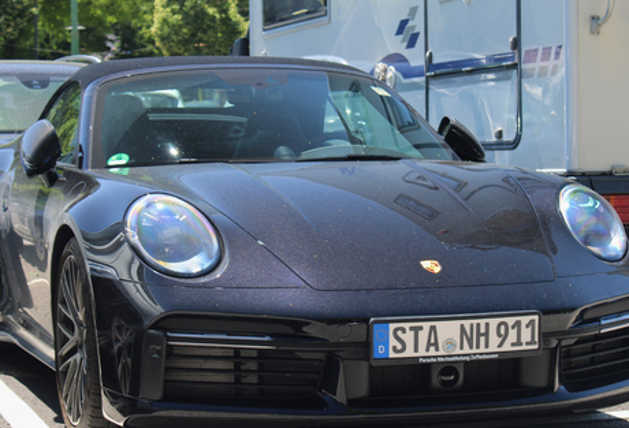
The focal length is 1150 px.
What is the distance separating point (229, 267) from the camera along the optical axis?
3.30m

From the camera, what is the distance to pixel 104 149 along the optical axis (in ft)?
13.7

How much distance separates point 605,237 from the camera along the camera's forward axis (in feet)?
12.4

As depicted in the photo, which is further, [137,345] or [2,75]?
[2,75]

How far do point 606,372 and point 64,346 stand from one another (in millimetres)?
1782

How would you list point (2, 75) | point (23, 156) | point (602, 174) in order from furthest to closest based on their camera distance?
1. point (2, 75)
2. point (602, 174)
3. point (23, 156)

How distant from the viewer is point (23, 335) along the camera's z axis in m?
4.62

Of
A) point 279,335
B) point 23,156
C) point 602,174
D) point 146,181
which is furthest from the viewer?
point 602,174

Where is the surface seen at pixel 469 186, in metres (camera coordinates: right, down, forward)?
(0.53, -0.09, 3.91)

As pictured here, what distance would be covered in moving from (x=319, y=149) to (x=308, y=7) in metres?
4.37

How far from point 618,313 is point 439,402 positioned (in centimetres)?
68

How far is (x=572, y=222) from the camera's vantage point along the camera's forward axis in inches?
149

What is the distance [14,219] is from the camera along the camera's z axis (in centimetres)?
470

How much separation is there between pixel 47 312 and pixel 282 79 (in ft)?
4.40

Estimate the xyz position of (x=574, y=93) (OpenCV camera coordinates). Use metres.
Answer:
(1.26, -0.58, 5.57)

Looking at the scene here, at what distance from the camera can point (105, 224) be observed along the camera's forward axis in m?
3.54

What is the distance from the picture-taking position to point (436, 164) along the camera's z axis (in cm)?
425

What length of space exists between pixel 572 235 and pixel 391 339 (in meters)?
0.84

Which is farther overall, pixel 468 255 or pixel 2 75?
pixel 2 75

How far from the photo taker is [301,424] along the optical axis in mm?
3238

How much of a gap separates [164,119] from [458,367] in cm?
161

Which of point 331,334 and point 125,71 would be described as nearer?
point 331,334

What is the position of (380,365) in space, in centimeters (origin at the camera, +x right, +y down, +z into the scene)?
(19, 43, 322)
